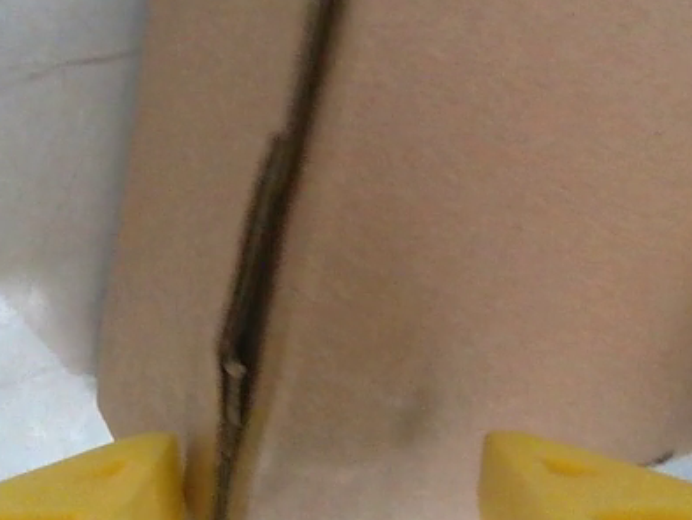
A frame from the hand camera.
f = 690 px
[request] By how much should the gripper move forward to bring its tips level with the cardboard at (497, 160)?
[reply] 1.2 centimetres
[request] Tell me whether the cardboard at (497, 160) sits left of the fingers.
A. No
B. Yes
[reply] A. No
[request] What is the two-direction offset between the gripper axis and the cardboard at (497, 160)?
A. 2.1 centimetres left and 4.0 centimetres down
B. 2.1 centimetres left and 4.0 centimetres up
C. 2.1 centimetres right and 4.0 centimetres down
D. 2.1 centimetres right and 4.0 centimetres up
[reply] D. 2.1 centimetres right and 4.0 centimetres up
